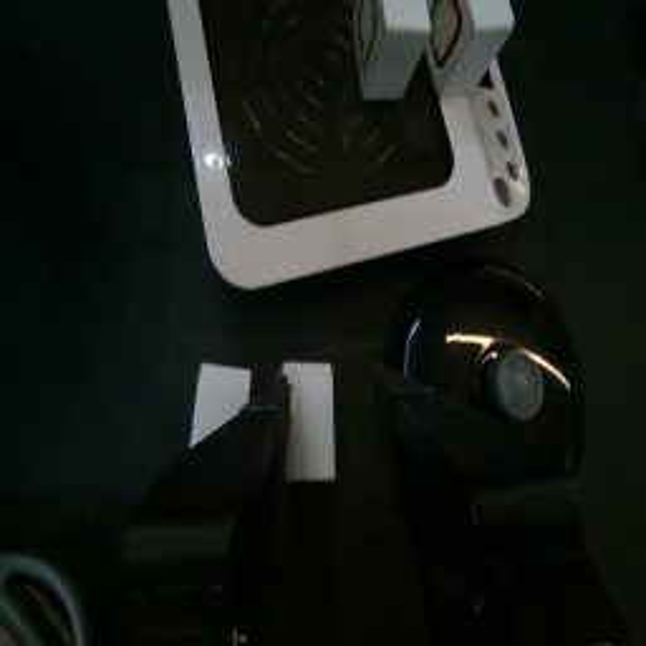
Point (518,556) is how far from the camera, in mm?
71 millimetres
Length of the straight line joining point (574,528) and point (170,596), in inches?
2.9 inches
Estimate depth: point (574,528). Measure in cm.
7.2 centimetres
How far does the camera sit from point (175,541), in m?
0.070 metres
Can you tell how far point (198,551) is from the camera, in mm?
69 millimetres
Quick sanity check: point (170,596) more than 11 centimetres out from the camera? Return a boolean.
False
